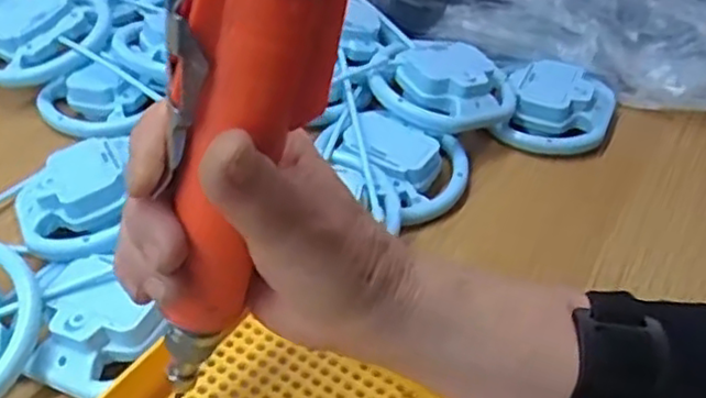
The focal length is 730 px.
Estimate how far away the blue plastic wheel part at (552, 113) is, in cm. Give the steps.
Opposite edges: (508, 75), (614, 114)
True size ≈ 8.2 cm
Apparent size = √((614 - 508)² + (114 - 75)²) = 113 px
Distance = focal length × true size / apparent size = 730 × 8.2 / 113 = 53.0 cm
